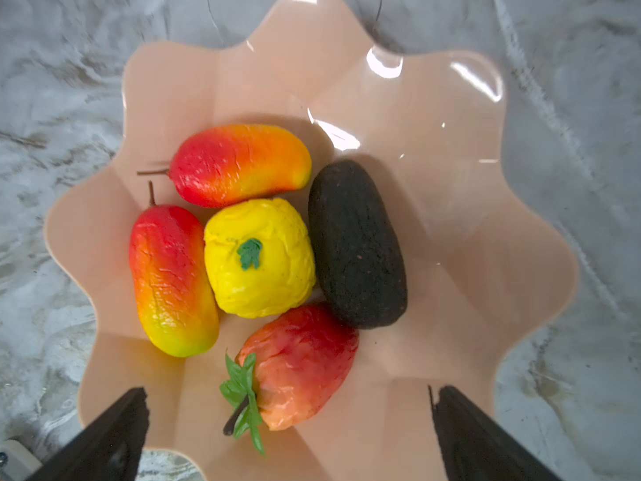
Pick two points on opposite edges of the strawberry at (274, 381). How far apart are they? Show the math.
Physical size ≈ 7.3 cm
Edge pixels: (232, 415), (345, 325)
Size in the image = √((345 − 232)² + (415 − 325)²) = 144 px
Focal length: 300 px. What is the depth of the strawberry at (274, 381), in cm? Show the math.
Distance from the camera = focal length × physical size ÷ size in the image = 300 × 7.3 ÷ 144 = 15.2 cm
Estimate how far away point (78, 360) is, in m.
0.219
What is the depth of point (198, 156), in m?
0.164
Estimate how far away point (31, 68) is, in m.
0.244
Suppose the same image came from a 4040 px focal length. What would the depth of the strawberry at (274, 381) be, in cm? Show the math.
Distance from the camera = focal length × physical size ÷ size in the image = 4040 × 7.3 ÷ 144 = 204.8 cm
